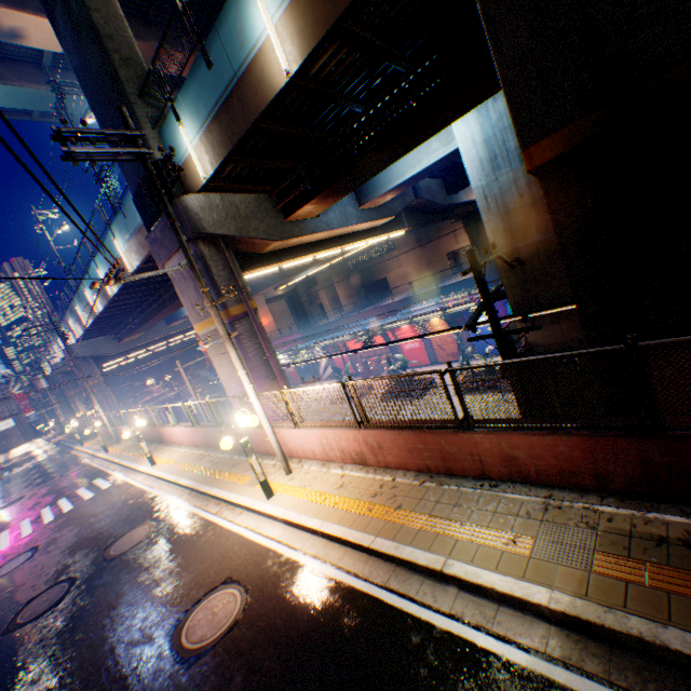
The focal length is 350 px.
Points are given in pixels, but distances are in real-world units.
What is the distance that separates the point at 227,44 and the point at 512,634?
13.4 meters

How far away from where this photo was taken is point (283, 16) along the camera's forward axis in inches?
312

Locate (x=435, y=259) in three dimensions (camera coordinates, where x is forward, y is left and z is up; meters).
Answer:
(51.72, -13.50, 12.85)

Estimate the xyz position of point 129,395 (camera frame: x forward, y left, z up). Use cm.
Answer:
(6444, 4037, -936)

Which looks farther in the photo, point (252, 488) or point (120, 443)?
point (120, 443)

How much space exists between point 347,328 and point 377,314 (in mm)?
7234

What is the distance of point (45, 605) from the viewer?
8469mm

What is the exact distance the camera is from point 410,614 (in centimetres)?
467

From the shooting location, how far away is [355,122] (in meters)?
11.0

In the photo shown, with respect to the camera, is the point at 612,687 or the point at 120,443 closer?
the point at 612,687

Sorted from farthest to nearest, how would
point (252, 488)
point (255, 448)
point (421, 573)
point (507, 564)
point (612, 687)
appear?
point (255, 448)
point (252, 488)
point (421, 573)
point (507, 564)
point (612, 687)

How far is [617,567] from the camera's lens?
13.2 feet

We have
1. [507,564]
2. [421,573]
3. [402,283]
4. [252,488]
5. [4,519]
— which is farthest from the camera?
[402,283]

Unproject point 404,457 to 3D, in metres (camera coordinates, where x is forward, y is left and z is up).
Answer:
(7.39, -1.26, -2.39)

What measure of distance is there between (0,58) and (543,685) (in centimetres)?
3548

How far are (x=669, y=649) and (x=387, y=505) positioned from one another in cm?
413

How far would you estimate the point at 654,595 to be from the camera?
3623 millimetres

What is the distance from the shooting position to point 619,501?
15.8ft

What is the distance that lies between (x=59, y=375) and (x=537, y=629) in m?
58.0

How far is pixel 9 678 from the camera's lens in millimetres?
6516

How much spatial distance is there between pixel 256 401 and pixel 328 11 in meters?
8.96

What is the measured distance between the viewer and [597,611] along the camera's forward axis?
3684mm
